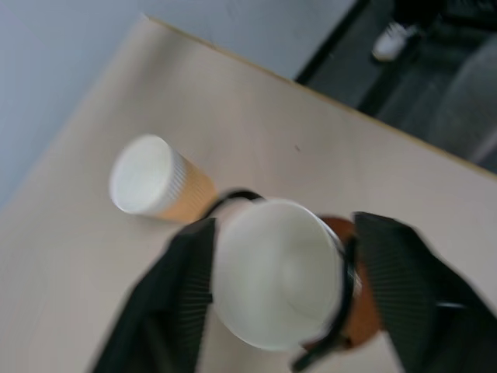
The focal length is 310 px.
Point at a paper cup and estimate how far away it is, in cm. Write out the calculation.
Position in the image: (154, 183)
Edges: (136, 214), (182, 157)
Size in pixels = √((182 − 136)² + (214 − 157)²) = 73 px
Real size ≈ 6.3 cm
Depth = focal length × real size ÷ size in pixels = 310 × 6.3 ÷ 73 = 26.8 cm
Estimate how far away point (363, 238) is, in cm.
9.9
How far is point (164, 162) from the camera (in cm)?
26.3
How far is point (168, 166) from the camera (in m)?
0.260
